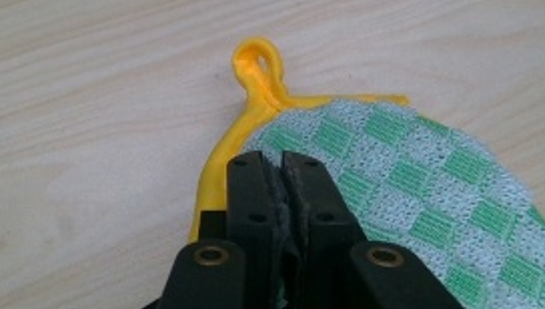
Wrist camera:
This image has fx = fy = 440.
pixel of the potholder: <451, 207>
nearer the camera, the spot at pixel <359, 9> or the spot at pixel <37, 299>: the spot at pixel <37, 299>
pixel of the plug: no plug in this image
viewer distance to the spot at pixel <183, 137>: 16.9 centimeters
